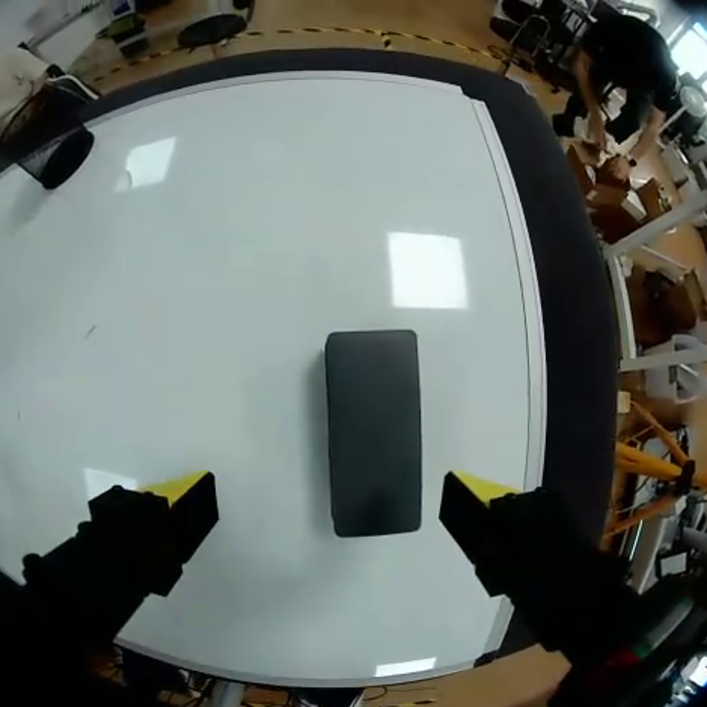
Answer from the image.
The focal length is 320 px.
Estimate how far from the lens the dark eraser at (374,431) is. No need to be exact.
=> about 6 inches
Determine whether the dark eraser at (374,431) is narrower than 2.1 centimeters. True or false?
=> false
